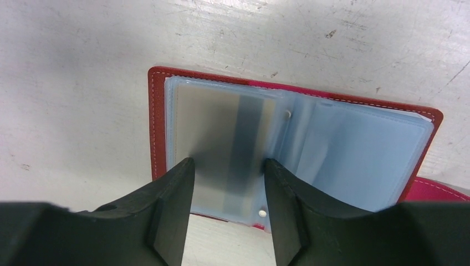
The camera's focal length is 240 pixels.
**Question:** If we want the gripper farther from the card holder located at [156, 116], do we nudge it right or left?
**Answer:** Right.

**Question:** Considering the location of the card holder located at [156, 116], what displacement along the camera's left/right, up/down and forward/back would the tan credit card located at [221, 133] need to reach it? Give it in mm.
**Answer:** 42 mm to the left, 11 mm up, 5 mm forward.

